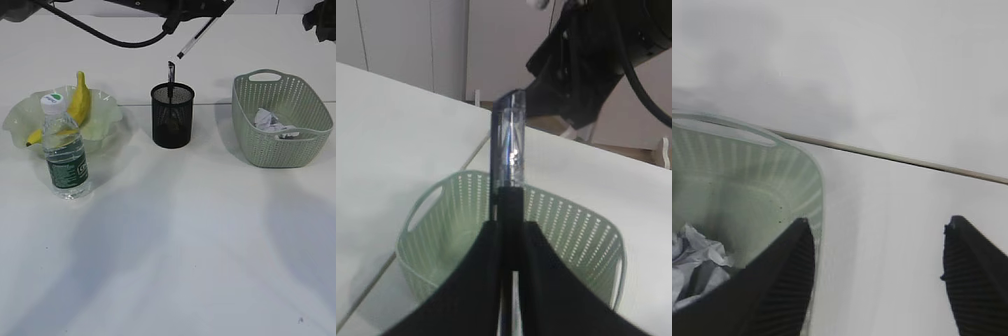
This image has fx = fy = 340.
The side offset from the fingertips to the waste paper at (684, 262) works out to 133 millimetres left.
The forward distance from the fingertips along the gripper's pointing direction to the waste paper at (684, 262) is 92 millimetres.
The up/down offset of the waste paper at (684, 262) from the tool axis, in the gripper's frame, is 94 millimetres down.
